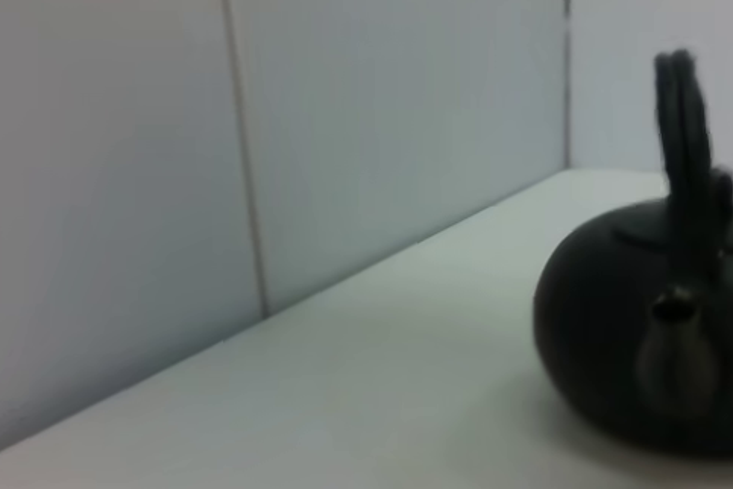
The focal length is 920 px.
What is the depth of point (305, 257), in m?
0.583
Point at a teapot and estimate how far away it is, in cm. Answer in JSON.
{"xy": [670, 313], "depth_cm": 30.6}
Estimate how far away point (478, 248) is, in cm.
65.0
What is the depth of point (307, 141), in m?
0.564
